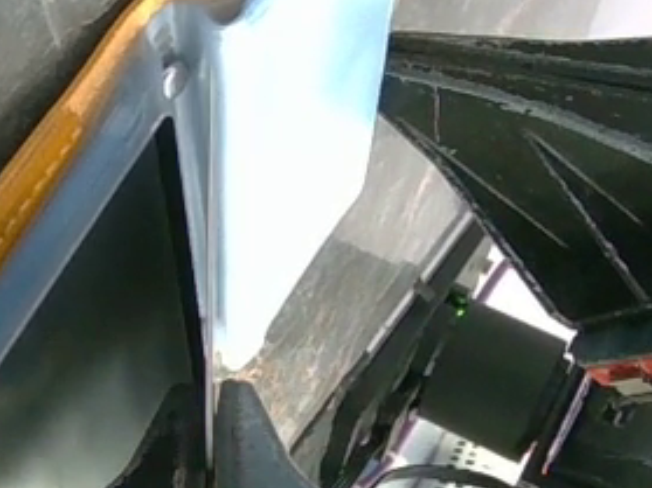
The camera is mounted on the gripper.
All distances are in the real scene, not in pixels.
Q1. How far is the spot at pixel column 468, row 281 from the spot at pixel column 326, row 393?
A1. 6 inches.

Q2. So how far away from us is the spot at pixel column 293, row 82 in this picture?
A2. 7 inches.

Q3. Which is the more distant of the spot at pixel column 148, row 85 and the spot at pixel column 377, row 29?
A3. The spot at pixel column 377, row 29.

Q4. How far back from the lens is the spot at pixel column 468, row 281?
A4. 20 inches.

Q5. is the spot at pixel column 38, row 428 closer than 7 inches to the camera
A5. Yes.

